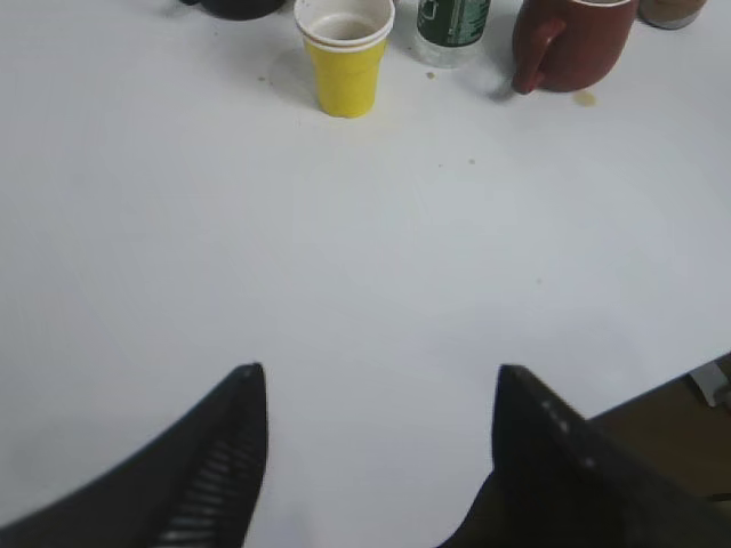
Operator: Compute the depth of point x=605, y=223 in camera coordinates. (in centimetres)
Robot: Around 41.2 centimetres.
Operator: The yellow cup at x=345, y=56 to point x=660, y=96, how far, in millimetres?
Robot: Around 276 millimetres.
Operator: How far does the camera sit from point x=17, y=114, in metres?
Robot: Around 0.452 metres.
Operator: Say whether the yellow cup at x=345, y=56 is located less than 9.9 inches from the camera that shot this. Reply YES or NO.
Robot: NO.
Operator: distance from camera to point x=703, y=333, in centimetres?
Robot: Around 36.8 centimetres.
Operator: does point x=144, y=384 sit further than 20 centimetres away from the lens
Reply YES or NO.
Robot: YES.
